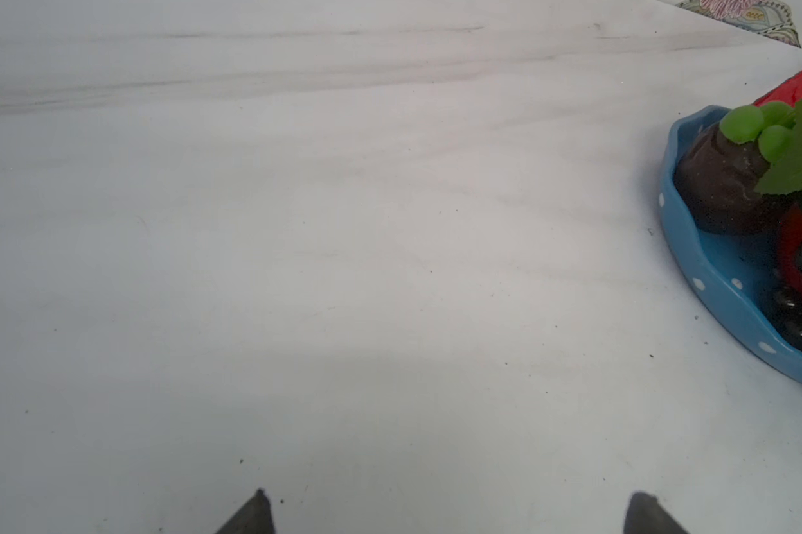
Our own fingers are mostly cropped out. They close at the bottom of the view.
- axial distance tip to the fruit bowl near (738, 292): 12 cm
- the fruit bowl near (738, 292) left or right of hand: right
